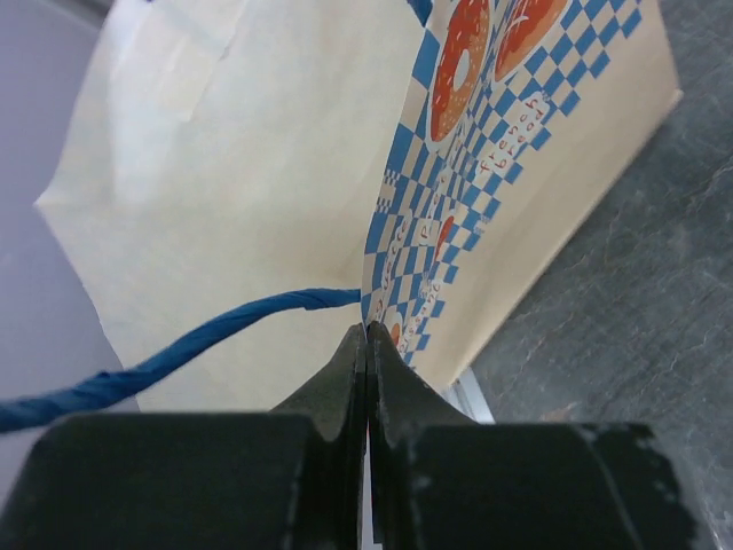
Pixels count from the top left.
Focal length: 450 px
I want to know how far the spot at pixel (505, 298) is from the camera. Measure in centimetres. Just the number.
36.2
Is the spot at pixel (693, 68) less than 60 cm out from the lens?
Yes.
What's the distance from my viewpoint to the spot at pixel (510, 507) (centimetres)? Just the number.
3.0
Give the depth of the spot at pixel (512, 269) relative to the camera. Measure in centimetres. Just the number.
34.2
